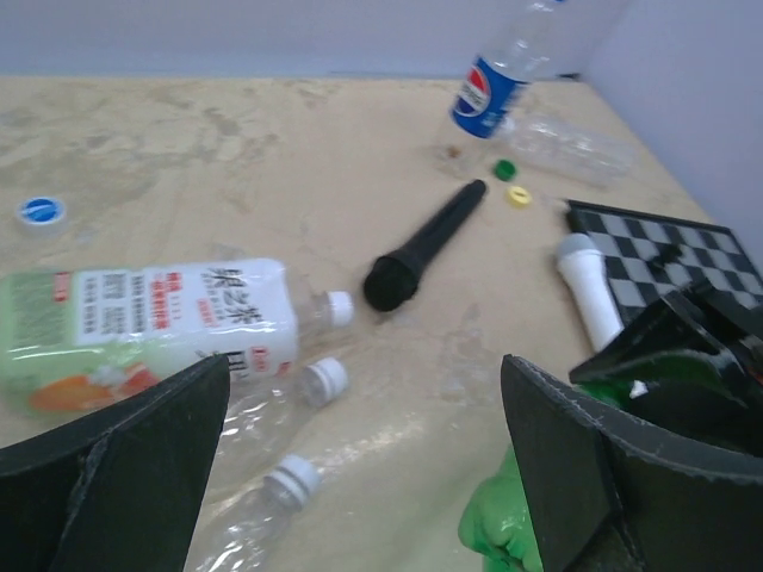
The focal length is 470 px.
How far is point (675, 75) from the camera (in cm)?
77.0
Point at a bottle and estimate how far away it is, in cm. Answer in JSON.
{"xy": [507, 64], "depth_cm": 46.5}
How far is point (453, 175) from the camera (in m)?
0.585
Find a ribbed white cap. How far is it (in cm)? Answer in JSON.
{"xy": [342, 309], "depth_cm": 36.3}
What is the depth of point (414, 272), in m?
0.414
